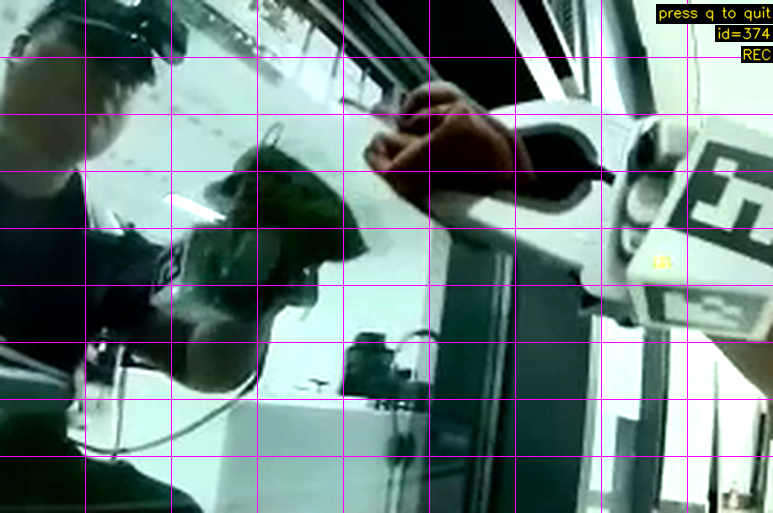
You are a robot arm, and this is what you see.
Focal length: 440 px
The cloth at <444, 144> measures 2.8 inches across.
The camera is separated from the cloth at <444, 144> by 8.5 inches.
